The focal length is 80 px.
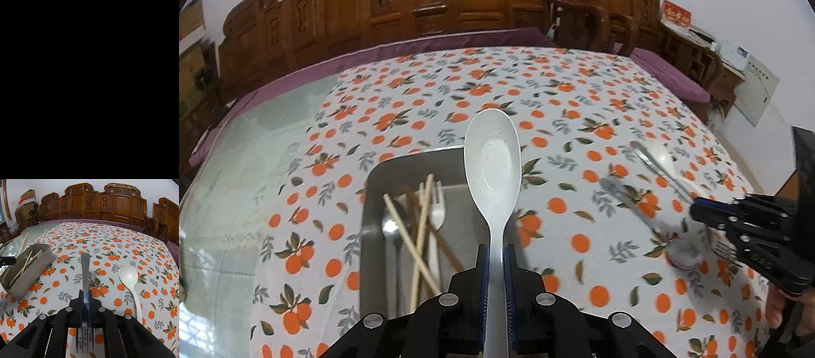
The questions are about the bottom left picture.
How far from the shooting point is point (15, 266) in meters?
0.23

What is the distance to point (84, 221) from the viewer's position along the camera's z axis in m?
1.05

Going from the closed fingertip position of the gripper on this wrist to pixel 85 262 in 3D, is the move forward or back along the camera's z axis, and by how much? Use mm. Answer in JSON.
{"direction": "forward", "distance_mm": 33}

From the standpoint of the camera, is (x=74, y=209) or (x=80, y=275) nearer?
(x=80, y=275)

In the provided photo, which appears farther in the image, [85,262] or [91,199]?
[91,199]

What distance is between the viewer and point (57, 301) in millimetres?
179

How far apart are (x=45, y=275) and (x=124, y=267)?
0.23m

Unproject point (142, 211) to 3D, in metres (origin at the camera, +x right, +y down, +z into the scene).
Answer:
(0.724, -0.775, 0.789)

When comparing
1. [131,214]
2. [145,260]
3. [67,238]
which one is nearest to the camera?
[145,260]

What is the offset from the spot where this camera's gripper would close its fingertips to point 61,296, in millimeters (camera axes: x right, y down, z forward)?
(-63, 25, 62)

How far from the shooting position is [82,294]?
0.355 feet

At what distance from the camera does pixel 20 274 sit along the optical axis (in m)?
0.23

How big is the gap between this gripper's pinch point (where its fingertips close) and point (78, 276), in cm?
10.8

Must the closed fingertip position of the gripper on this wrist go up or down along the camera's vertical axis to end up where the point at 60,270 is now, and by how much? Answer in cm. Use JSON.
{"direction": "up", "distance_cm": 3.5}

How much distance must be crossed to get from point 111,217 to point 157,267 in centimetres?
105.4

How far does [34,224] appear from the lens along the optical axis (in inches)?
55.47

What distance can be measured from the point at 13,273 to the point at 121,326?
355 millimetres

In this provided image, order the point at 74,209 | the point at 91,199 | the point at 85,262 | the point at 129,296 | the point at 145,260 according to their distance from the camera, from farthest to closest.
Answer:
the point at 74,209, the point at 91,199, the point at 145,260, the point at 129,296, the point at 85,262

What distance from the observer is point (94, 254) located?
298mm

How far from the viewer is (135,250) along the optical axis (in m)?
0.32

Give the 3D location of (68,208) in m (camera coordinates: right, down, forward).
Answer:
(-0.346, -1.047, 1.179)

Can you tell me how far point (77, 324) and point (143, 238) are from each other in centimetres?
54.4

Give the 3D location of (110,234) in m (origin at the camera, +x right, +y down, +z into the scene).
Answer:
(0.116, -0.184, 0.427)

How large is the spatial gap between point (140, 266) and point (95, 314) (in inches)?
9.93

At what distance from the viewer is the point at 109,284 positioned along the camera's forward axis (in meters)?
0.21

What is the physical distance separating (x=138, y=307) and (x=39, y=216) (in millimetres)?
2278
